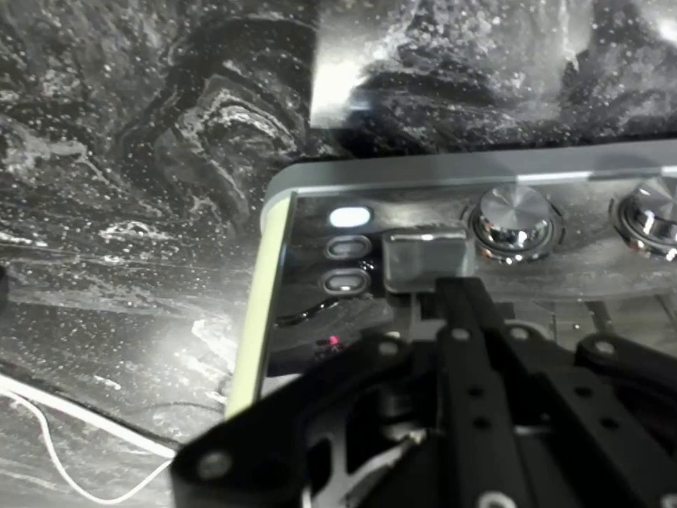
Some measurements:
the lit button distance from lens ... 213 millimetres
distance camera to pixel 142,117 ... 237 millimetres
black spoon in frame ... no
